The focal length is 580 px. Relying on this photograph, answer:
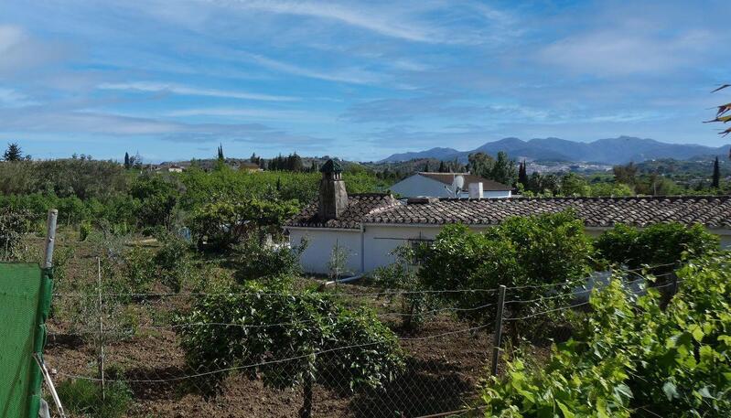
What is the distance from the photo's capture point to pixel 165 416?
6.32 meters

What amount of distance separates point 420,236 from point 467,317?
32.1ft

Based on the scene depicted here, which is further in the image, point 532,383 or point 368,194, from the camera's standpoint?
point 368,194

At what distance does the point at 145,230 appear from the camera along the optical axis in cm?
2458

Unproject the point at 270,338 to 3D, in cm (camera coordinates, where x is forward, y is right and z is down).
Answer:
(548, -91, 124)

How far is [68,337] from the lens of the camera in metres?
9.52

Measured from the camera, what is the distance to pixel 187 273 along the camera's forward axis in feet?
45.9

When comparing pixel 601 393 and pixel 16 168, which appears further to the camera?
pixel 16 168

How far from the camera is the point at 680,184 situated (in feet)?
212

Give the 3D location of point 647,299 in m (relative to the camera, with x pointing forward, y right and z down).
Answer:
(3.19, 1.56, 0.50)

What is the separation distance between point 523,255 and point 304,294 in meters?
3.37

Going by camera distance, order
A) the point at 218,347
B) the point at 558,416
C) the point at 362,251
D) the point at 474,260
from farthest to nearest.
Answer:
the point at 362,251 → the point at 474,260 → the point at 218,347 → the point at 558,416

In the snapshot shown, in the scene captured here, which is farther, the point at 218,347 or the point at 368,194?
the point at 368,194

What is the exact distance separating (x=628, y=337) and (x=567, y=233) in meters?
5.22

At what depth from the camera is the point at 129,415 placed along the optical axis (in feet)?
20.5

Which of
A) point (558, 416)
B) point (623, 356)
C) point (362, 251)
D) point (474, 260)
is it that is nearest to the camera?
point (558, 416)

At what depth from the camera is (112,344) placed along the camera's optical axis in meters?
9.01

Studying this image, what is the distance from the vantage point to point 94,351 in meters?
8.51

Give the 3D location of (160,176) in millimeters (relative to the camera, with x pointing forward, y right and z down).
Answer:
(41719, -14850, -2387)

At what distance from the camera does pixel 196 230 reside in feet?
75.8

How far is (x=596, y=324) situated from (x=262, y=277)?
12421mm

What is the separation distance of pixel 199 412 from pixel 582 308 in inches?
338

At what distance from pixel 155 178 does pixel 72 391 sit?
34.7 meters
